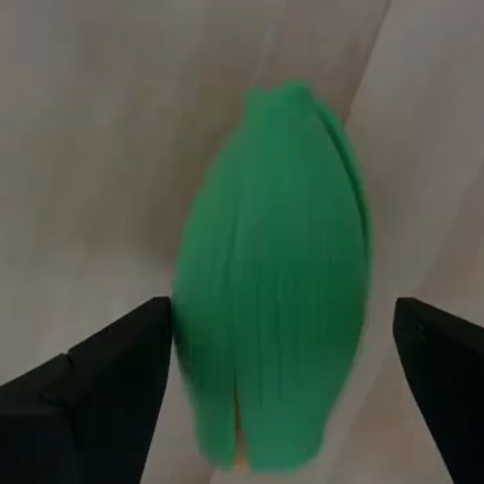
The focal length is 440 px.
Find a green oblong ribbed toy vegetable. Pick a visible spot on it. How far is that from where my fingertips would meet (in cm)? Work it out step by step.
Where the fingertips would meet: pixel (285, 322), depth: about 11.0 cm
Green oblong ribbed toy vegetable: pixel (276, 274), depth: about 9.2 cm
Ahead = object depth - fingertip depth = 9.2 - 11.0 = -1.8 cm
Right of the fingertips: about -0.4 cm
Down from the fingertips: about -1.3 cm
Distance = sqrt(ahead^2 + right^2 + down^2) = sqrt((-1.8)^2 + (-0.4)^2 + (-1.3)^2) = 2.3 cm
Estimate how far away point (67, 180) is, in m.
0.116
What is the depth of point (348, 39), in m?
0.115
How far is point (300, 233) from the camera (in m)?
0.091
